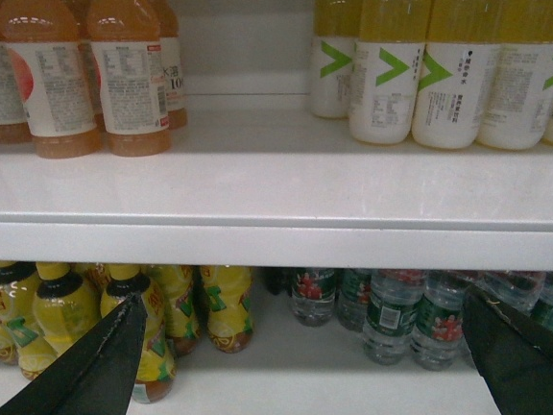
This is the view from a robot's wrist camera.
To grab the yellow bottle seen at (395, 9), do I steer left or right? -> I'm going with right.
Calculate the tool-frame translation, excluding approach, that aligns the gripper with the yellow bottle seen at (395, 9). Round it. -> Go 11 cm right and 6 cm up.
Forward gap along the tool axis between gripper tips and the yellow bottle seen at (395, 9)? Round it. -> I'd say 33 cm.
